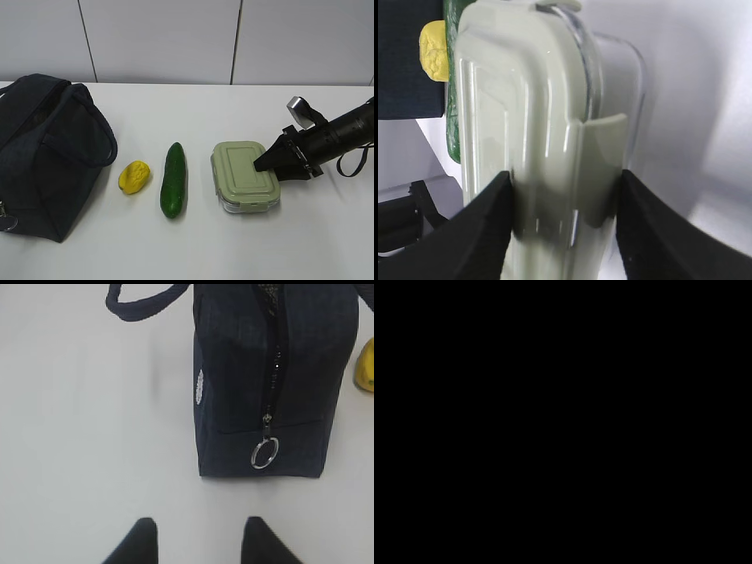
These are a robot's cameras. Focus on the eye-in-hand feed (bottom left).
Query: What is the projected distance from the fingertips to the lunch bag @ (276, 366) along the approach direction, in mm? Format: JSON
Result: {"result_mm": 184}
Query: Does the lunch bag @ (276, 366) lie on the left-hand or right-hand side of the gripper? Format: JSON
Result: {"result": "right"}
